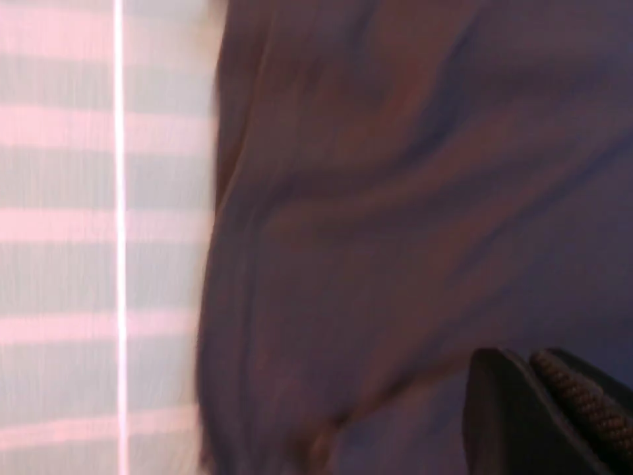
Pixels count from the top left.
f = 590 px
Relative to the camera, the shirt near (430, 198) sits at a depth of 255mm.
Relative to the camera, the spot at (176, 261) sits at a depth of 220mm.
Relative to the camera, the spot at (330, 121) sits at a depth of 237mm.
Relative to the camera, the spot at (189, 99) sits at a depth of 226mm.
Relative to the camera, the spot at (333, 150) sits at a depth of 236mm.
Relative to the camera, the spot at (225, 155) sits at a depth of 226mm.
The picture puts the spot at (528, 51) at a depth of 273mm.
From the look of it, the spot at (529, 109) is 283mm from the camera.
